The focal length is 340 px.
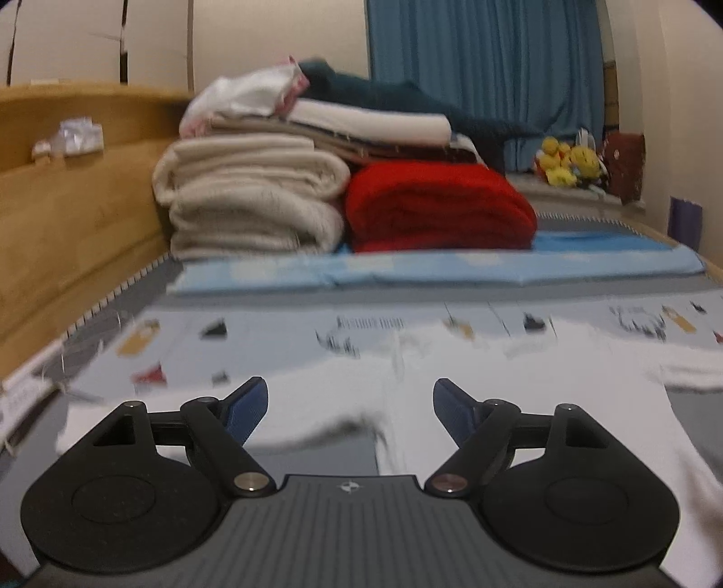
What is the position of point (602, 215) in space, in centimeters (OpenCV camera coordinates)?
(128.0, -44.1, 133.7)

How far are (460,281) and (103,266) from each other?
3.065 ft

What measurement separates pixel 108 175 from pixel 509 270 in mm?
1117

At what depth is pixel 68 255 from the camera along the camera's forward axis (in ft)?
1.982

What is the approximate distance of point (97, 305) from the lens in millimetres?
709

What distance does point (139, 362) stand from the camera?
521 mm

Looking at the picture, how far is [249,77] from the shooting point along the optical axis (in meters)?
0.895

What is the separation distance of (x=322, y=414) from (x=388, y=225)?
0.632m

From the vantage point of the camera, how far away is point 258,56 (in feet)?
3.745

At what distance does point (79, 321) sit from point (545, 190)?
6.004 feet

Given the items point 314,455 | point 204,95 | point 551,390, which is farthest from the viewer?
point 204,95

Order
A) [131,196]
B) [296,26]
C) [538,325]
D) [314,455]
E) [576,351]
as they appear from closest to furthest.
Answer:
[314,455]
[576,351]
[538,325]
[131,196]
[296,26]

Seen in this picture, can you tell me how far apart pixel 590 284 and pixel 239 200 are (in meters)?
0.981

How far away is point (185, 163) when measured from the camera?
0.896 meters

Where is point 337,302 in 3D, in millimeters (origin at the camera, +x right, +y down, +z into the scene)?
(-32, 1, 712)

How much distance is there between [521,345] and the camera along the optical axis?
1.754 ft

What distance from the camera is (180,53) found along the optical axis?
1059 mm

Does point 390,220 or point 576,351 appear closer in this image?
point 576,351

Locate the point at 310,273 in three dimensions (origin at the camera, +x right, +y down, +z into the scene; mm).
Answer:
(-101, -68, 813)

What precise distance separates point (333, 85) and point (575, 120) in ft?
6.123

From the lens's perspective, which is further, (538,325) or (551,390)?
(538,325)

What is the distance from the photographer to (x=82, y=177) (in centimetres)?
61.4

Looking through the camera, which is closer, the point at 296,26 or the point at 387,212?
the point at 387,212
